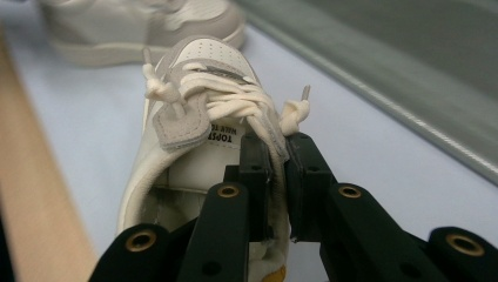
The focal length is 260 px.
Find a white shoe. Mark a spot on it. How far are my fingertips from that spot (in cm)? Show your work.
Where the fingertips would meet: at (268, 160), depth ≈ 11.2 cm
White shoe: at (102, 31), depth ≈ 19.3 cm
Forward = object depth - fingertip depth = 19.3 - 11.2 = 8.1 cm
Right of the fingertips ≈ -12.0 cm
Down from the fingertips ≈ -9.3 cm
Distance = √(forward² + right² + down²) = √(8.1² + (-12.0)² + (-9.3)²) = 17.2 cm
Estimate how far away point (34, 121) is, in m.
0.199
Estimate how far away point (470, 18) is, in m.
0.259
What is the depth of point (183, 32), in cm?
19.9
